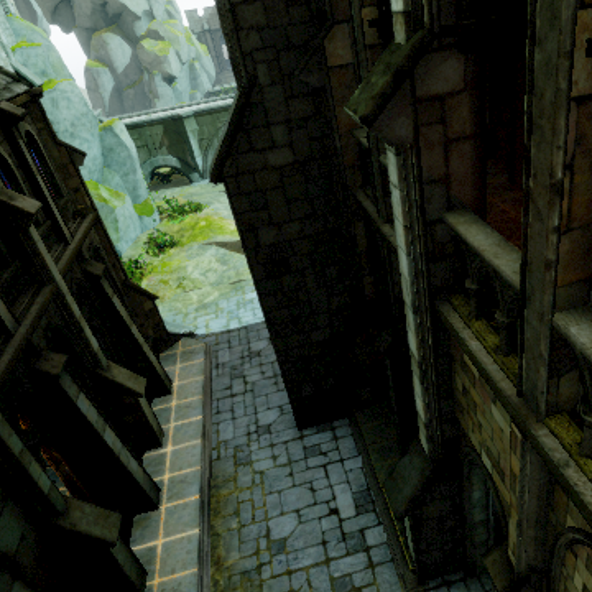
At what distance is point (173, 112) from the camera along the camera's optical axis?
133ft

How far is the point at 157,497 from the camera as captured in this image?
13973 mm

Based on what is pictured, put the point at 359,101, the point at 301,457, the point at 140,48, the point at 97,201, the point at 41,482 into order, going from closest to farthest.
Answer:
the point at 359,101
the point at 41,482
the point at 301,457
the point at 97,201
the point at 140,48

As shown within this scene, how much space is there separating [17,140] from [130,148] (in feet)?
56.1

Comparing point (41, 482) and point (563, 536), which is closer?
point (563, 536)

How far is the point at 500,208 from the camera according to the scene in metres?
9.70

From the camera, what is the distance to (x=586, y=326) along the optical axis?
4013 millimetres

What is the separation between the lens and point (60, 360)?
12084 mm

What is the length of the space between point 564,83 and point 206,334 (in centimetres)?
1953

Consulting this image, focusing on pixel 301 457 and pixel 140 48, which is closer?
pixel 301 457

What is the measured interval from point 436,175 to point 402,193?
19.2 inches

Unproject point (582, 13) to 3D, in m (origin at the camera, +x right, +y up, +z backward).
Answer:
(1.80, 1.74, -3.31)

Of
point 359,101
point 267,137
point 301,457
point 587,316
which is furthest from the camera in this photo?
point 301,457

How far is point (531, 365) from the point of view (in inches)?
188

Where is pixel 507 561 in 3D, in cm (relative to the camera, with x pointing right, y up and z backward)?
(276, -348, -619)

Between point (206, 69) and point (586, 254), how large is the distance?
72.3 meters

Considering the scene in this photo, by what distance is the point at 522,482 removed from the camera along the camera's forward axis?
16.9 feet

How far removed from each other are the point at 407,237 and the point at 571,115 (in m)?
3.52

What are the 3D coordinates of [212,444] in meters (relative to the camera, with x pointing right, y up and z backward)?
(-2.44, -4.55, -15.93)

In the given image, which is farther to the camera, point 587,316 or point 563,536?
point 563,536

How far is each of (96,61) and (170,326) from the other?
55.6 metres

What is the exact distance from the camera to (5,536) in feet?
29.5

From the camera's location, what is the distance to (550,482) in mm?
5005
